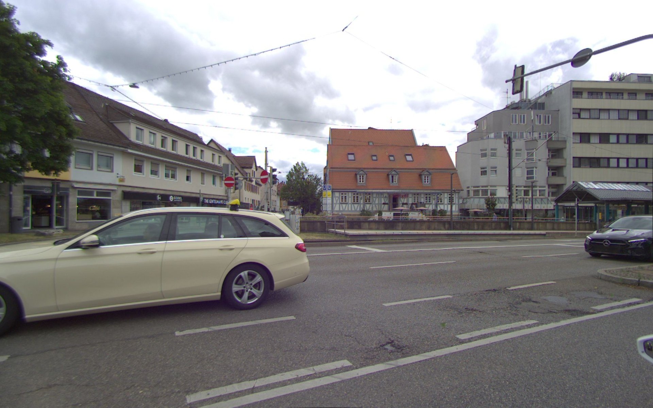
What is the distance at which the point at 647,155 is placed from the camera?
5553cm

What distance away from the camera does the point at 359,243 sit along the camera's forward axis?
599 inches

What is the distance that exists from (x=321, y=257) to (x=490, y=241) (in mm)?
13218

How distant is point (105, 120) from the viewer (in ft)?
97.8

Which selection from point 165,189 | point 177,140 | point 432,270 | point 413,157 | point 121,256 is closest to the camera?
point 121,256

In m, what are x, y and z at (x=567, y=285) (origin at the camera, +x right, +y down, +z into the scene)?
(4.72, 1.50, 6.63)

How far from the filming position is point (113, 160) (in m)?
28.4

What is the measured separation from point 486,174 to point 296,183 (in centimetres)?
3154

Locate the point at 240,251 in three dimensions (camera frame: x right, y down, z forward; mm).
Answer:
(-1281, 625, 4879)

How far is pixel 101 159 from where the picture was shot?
28.1 meters

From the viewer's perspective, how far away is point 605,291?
614 cm

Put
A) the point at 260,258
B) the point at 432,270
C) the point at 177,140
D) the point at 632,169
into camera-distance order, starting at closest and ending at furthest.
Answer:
the point at 260,258 < the point at 432,270 < the point at 177,140 < the point at 632,169

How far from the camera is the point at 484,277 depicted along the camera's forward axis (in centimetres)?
732

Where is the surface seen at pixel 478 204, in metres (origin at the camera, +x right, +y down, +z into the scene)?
(24.22, -0.23, 54.45)

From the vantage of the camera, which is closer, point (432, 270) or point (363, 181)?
point (432, 270)

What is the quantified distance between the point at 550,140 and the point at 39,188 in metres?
65.6

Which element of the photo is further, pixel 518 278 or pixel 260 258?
pixel 518 278

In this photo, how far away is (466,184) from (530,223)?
103ft

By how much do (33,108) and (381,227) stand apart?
1912 centimetres

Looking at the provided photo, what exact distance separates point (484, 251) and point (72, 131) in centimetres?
2156

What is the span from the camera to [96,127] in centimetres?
2786

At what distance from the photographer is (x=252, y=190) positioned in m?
66.3

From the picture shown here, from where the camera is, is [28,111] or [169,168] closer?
[28,111]
